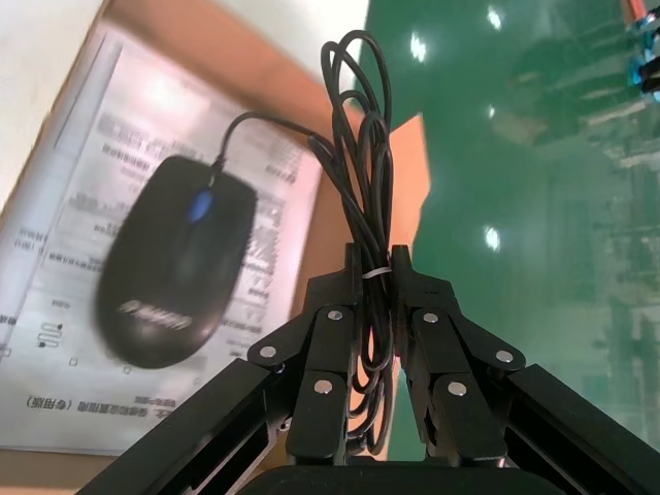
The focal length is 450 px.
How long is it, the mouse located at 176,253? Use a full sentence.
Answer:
The longest visible dimension of the mouse located at 176,253 is 11.5 cm.
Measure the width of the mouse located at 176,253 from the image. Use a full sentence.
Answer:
The mouse located at 176,253 is approximately 6.8 cm in width.
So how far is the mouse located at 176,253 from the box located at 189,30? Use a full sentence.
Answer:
distance from the mouse located at 176,253 to the box located at 189,30 is roughly 12.1 cm
